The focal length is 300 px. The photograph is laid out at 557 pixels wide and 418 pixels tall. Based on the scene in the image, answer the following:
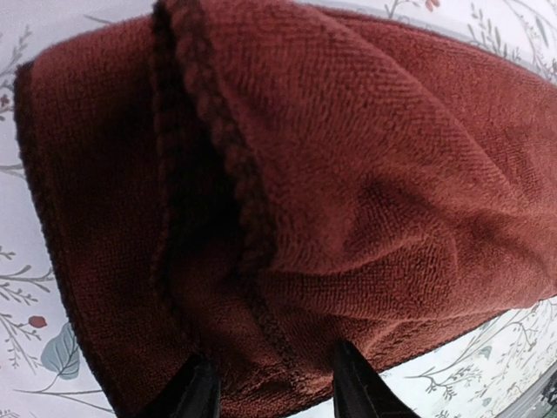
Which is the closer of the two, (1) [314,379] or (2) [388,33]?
(2) [388,33]

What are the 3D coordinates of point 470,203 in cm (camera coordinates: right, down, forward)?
(6.4, 0.0, 8.3)

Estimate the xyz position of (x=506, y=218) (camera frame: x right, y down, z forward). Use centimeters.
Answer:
(9.9, 0.6, 10.1)

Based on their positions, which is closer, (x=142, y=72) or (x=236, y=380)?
(x=142, y=72)

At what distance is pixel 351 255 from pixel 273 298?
0.030 meters

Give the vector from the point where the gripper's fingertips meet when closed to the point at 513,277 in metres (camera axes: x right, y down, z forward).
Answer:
(0.107, -0.019, 0.007)

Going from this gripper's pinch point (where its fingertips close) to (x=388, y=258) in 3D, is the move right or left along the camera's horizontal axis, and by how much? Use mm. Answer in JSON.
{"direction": "right", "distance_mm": 32}

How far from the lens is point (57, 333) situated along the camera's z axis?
8.1cm

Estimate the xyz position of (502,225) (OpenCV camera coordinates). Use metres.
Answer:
(0.097, 0.009, 0.101)

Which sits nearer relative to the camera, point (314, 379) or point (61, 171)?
point (61, 171)

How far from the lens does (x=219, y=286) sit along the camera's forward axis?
0.272 ft

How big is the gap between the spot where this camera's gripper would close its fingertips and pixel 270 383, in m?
0.014

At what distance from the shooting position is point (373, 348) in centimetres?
10.7

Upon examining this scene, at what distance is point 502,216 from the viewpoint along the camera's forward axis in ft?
0.325

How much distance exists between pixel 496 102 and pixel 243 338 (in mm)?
128

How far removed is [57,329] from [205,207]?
0.077 meters

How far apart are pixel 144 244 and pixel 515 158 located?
0.136 metres

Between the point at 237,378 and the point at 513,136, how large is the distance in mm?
144

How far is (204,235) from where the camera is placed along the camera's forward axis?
3.01 inches

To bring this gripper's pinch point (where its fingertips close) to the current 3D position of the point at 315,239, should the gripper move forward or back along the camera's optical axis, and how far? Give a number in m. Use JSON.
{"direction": "back", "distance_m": 0.031}

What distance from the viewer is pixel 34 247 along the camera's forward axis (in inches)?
2.90

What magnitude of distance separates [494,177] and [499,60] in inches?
2.04

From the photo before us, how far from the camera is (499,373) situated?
0.603 feet

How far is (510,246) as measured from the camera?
0.104 metres

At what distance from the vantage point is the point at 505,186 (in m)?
0.079
